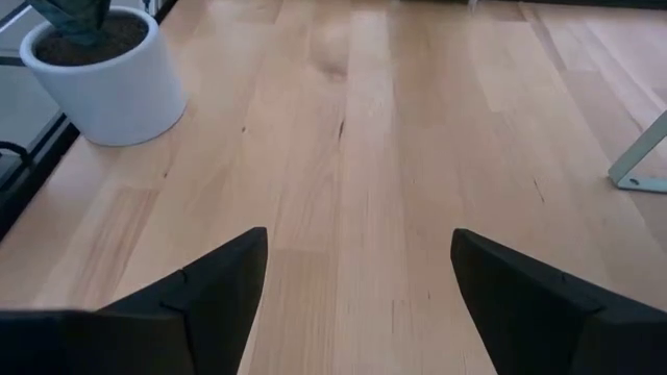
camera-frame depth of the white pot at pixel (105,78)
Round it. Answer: 0.24 meters
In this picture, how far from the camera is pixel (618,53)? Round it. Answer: 0.40 meters
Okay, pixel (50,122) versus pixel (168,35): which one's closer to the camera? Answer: pixel (50,122)
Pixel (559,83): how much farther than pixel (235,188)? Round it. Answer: 0.10 meters
